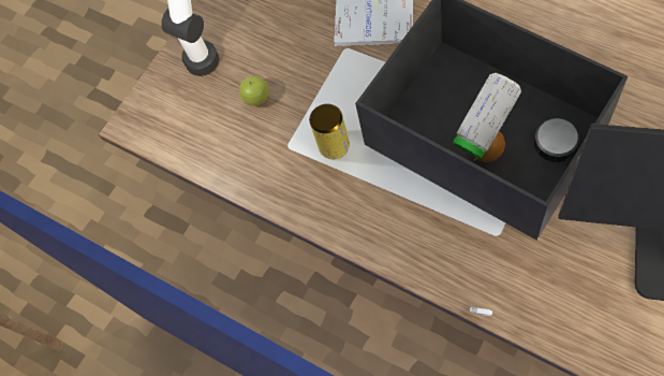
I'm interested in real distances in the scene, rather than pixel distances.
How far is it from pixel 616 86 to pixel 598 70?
47 millimetres

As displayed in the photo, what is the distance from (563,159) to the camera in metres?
1.48

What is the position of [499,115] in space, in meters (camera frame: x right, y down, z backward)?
(0.311, -0.134, -1.396)

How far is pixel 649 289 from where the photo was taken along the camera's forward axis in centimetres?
135.9

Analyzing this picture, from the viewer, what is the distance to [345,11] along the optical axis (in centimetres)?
169.8

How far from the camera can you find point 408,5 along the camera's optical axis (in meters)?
1.68

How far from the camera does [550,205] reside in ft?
4.35

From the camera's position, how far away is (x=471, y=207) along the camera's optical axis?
148.2 cm

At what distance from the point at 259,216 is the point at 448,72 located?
50.5 cm

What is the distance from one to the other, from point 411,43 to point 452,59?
0.16m

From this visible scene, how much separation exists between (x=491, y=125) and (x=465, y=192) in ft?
0.47

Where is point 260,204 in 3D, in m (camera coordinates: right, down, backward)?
(-0.146, 0.034, -1.550)

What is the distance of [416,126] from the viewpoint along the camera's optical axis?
5.146 ft

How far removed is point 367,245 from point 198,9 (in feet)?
2.34

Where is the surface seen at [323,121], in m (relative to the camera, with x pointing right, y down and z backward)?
(-0.016, -0.128, -1.466)

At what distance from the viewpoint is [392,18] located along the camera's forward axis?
1.67m

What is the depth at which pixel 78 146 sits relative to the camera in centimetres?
251.7
